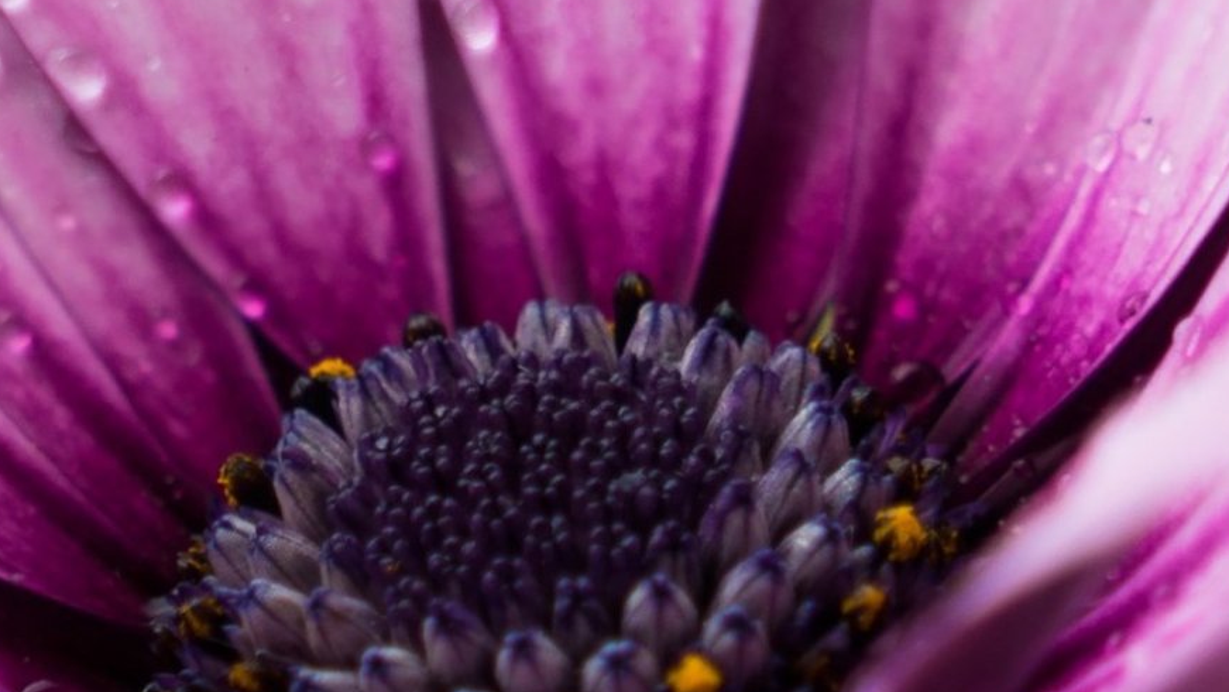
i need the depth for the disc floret 0.110 m.
